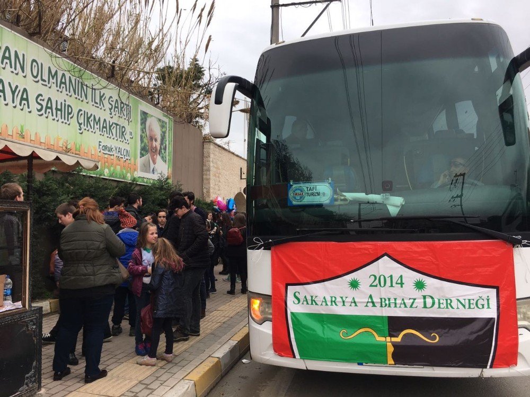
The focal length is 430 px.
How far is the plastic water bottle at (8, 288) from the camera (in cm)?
340.2
